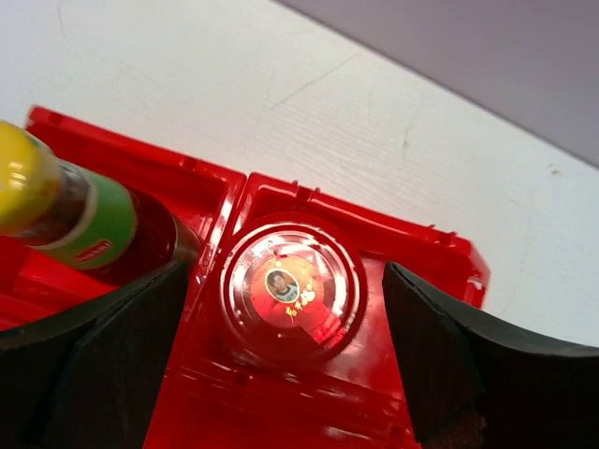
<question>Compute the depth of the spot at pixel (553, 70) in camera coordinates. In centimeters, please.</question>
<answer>It's roughly 26.3 centimeters from the lens.</answer>
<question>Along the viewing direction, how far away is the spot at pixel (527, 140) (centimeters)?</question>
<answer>32.1 centimeters, roughly.</answer>
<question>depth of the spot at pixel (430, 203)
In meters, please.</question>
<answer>The depth is 0.304 meters.</answer>
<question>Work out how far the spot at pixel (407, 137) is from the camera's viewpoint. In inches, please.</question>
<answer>12.4 inches.</answer>
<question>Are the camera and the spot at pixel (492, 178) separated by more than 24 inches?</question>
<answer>nope</answer>
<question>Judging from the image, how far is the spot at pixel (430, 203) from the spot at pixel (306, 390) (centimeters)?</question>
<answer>roughly 18.4 centimeters</answer>
